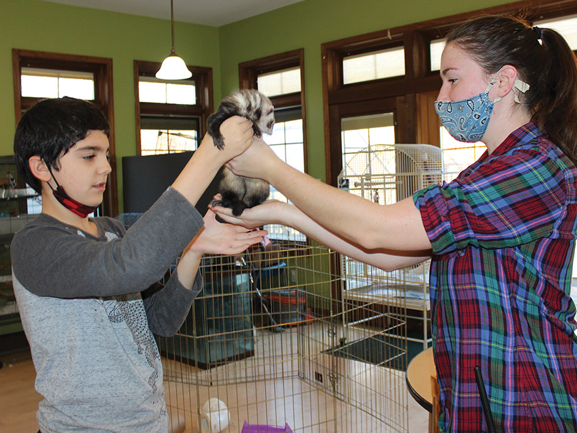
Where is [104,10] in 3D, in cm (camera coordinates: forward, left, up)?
(570, 196, 219)

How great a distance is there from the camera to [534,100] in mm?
1080

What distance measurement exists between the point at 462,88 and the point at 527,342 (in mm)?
528

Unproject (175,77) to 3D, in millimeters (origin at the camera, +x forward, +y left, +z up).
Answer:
(4542, 963, 1182)

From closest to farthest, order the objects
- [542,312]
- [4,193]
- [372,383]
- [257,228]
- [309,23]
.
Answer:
[542,312] < [257,228] < [372,383] < [4,193] < [309,23]

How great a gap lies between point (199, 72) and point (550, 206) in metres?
5.98

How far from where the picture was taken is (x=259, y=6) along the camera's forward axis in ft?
18.9

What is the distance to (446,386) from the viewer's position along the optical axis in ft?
3.52

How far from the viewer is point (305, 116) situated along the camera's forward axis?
571cm

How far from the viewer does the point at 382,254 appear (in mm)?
1262

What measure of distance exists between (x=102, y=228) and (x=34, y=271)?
340mm

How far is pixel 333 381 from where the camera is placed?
330 cm

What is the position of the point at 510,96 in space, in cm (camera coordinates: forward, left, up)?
(109, -46, 25)

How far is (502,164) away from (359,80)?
467cm

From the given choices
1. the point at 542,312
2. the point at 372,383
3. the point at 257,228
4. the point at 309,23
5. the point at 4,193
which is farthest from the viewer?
the point at 309,23

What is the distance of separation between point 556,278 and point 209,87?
5930 millimetres

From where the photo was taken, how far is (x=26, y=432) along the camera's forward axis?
3.24 metres

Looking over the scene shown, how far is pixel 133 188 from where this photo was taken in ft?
18.4

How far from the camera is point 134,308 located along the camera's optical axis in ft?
4.26

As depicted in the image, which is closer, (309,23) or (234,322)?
(234,322)

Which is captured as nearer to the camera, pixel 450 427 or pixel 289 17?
pixel 450 427

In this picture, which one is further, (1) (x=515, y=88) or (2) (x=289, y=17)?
(2) (x=289, y=17)

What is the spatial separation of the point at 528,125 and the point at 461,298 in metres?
0.37
